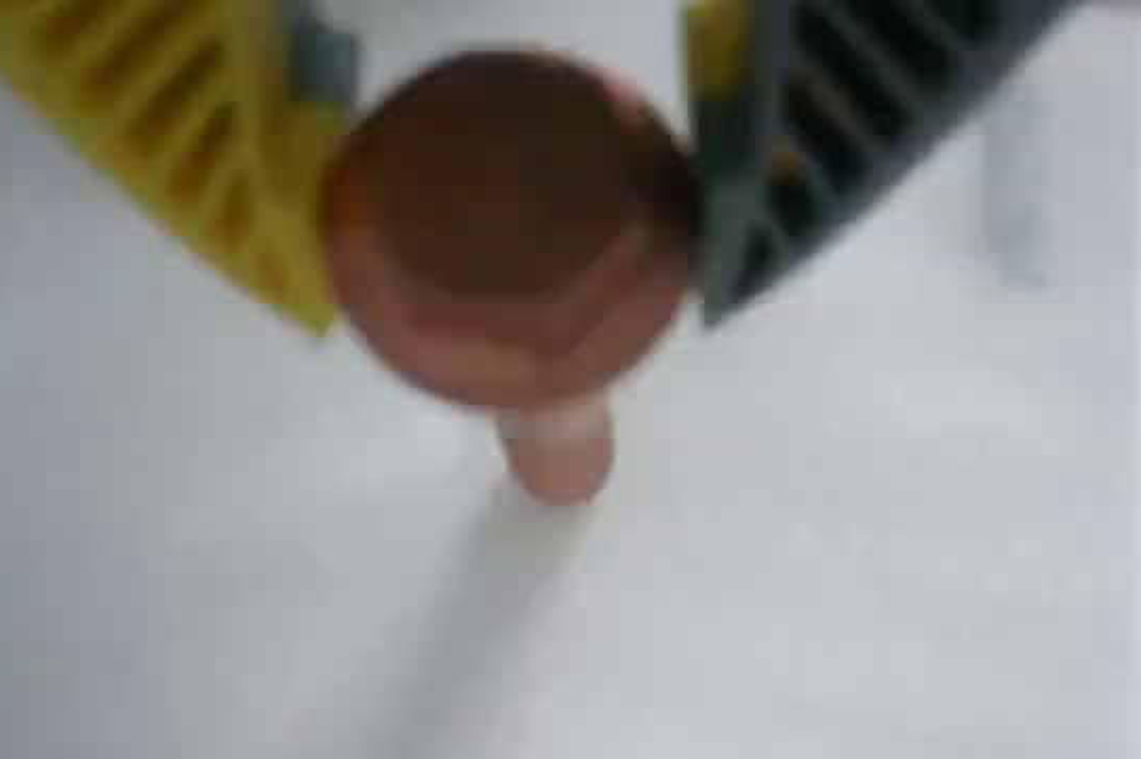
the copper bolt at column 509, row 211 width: 3.2cm
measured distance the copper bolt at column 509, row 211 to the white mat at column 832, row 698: 14.8cm
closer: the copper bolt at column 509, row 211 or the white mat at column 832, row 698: The copper bolt
